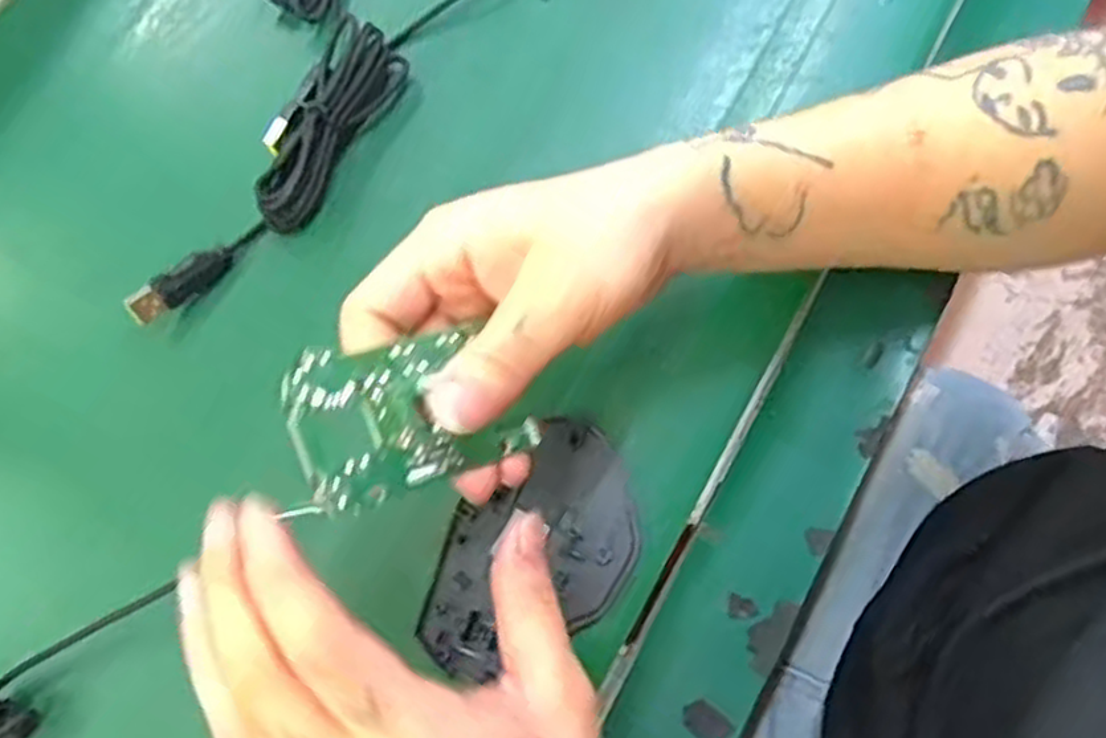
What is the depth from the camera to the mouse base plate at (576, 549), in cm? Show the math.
Edges: (425, 651), (621, 462)
True size across the view: about 11.1 cm
Size in pixels = sqrt((621 - 425)^2 + (651 - 462)^2) = 272 px
Focal length: about 910 px
Distance from the camera = focal length * true size / size in pixels = 910 * 11.1 / 272 = 37.1 cm
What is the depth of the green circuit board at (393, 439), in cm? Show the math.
Edges: (310, 500), (538, 423)
True size across the view: about 7.2 cm
Size in pixels = sqrt((538 - 310)^2 + (500 - 423)^2) = 241 px
Distance from the camera = focal length * true size / size in pixels = 910 * 7.2 / 241 = 27.2 cm
